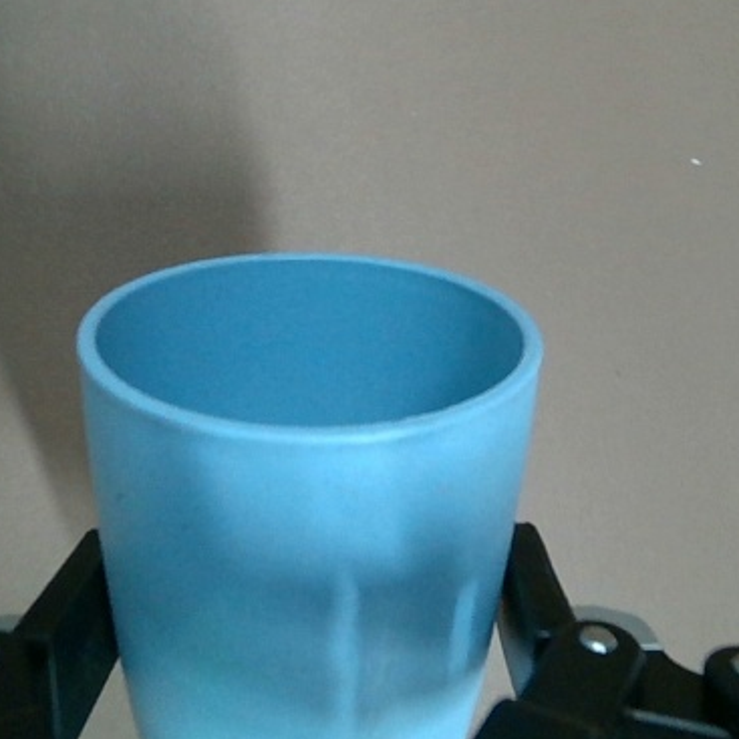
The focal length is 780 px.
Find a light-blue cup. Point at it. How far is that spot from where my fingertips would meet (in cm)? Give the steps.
Where the fingertips would meet: at (312, 554), depth ≈ 16.4 cm
Light-blue cup: at (292, 530), depth ≈ 12.2 cm
Ahead = object depth − fingertip depth = 12.2 − 16.4 = -4.2 cm
Right of the fingertips ≈ 0.0 cm
Down from the fingertips ≈ -1.9 cm
Straight-line distance = √(ahead² + right² + down²) = √((-4.2)² + 0.0² + (-1.9)²) = 4.6 cm
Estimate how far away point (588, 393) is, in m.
0.263
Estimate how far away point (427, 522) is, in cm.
12.9
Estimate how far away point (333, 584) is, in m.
0.127
